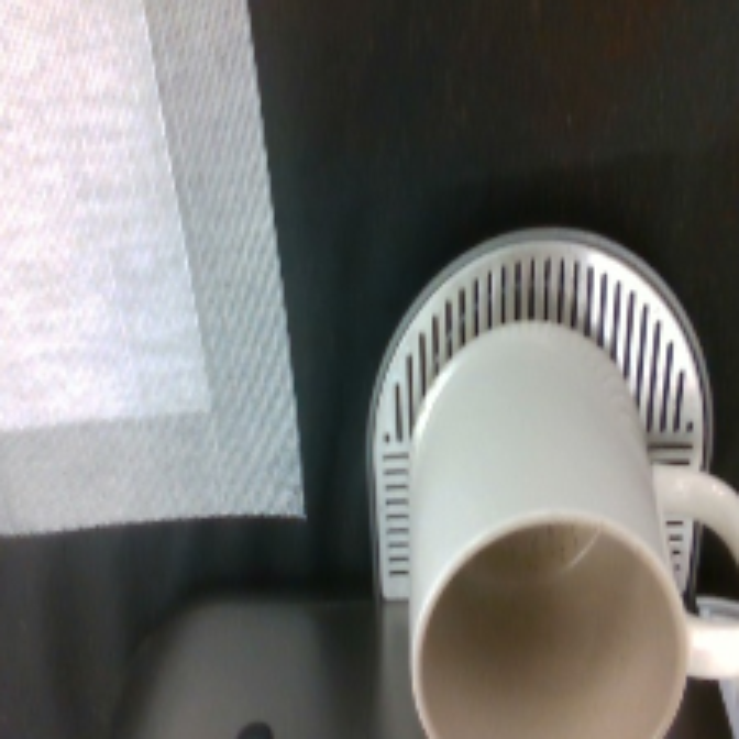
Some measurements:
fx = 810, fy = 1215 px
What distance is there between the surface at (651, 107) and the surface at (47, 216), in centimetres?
25.8cm.
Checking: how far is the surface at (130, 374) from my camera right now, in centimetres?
38.5cm.
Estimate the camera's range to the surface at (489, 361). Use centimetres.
32.4cm.
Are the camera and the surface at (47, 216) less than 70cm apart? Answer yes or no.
Yes.
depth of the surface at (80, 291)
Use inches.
14.7in.
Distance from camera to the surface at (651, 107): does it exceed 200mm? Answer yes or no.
Yes.
